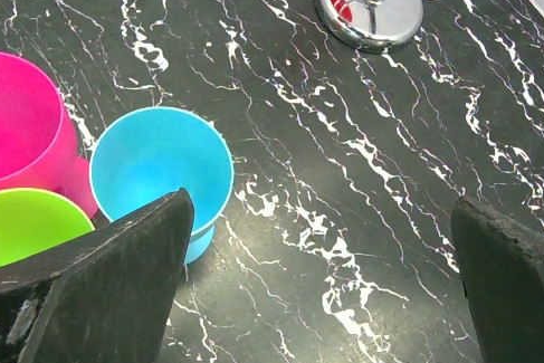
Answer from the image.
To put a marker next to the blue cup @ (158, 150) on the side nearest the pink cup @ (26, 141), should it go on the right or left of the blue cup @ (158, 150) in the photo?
Left
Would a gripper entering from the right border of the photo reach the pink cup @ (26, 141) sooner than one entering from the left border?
No
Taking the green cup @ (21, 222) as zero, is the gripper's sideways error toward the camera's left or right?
Right
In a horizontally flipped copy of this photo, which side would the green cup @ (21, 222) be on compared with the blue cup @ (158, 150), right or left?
Right
